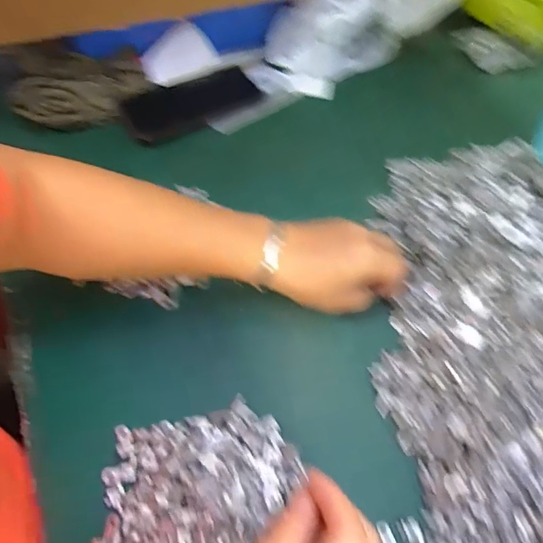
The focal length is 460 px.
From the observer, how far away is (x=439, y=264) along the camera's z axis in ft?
1.260

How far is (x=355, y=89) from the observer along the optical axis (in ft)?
1.944

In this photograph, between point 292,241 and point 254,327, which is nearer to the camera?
point 292,241

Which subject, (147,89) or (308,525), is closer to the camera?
(308,525)

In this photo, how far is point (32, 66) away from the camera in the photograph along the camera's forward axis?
53.1cm

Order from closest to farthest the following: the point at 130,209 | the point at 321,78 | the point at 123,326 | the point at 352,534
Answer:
the point at 352,534 < the point at 130,209 < the point at 123,326 < the point at 321,78

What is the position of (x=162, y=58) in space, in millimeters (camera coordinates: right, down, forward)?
(-134, -260, 567)

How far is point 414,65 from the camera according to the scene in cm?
60.8

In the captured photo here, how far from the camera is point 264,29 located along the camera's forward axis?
57.3 cm

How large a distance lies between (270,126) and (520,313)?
354 mm

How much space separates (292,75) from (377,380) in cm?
43.4

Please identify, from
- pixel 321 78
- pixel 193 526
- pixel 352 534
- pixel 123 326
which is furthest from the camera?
pixel 321 78

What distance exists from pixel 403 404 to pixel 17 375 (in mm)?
301

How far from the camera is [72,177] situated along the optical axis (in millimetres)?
324

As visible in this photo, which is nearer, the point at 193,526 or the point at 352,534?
the point at 352,534

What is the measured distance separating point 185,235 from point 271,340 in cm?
13.2

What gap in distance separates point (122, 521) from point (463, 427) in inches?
9.28

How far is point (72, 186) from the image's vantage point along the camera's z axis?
1.048 ft

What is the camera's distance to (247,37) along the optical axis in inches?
23.02

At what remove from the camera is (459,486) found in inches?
11.95

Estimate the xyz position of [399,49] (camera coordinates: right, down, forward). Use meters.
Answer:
(0.167, -0.289, 0.605)

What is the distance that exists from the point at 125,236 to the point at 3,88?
0.334 m

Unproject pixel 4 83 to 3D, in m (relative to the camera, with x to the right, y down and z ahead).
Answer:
(-0.304, -0.213, 0.527)
